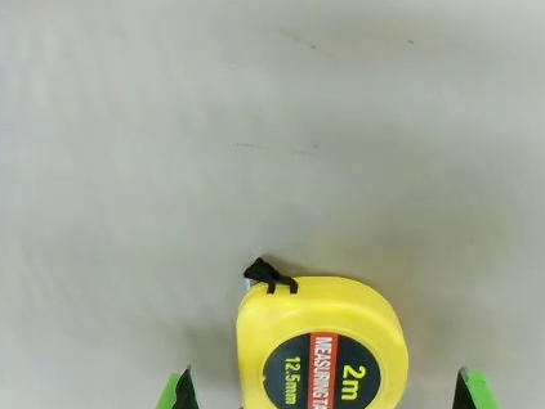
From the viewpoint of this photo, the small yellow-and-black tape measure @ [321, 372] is 14.3 cm away.
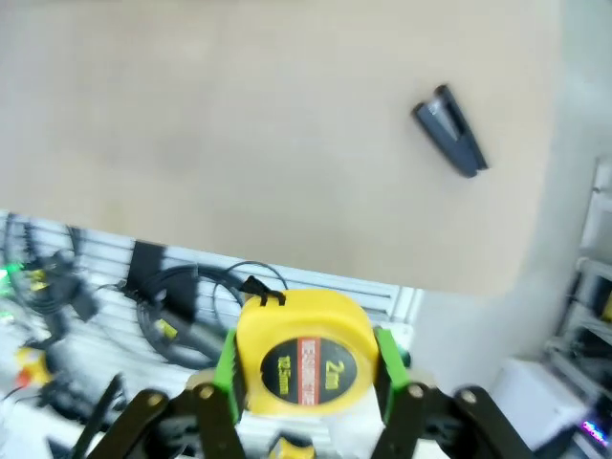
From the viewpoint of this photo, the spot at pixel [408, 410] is 8.7 cm away.
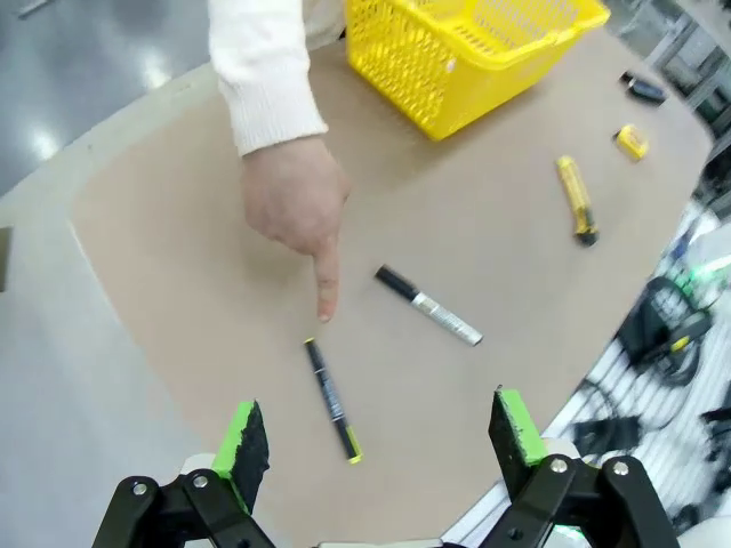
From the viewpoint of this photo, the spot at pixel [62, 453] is 106.9 cm away.
